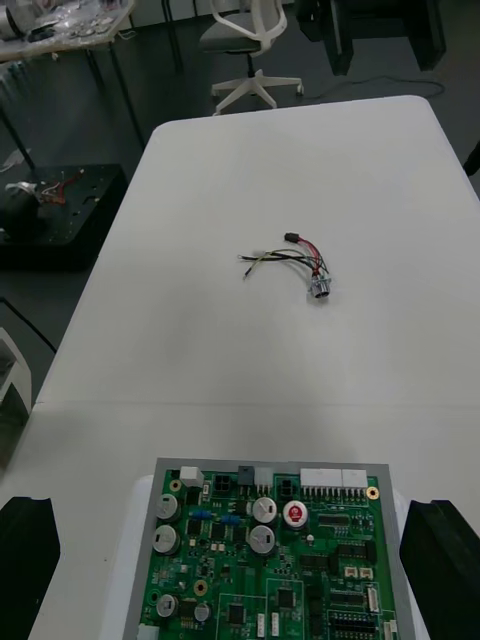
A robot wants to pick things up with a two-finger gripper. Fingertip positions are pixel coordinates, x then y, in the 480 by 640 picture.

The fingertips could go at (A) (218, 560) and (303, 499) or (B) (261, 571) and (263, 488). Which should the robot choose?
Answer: B

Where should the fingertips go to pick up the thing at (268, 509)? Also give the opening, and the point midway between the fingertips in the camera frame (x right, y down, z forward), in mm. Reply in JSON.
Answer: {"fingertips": [[262, 484], [270, 576]], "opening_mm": 63, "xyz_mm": [24, 155, 292]}

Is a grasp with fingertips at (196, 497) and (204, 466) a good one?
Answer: Yes

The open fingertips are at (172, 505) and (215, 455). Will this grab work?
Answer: Yes

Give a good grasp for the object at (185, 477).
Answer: [[178, 473], [211, 486]]

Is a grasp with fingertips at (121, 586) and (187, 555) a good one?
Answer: No

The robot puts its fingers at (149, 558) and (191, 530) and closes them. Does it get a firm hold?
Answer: Yes

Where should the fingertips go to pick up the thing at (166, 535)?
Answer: [[138, 558], [201, 528]]

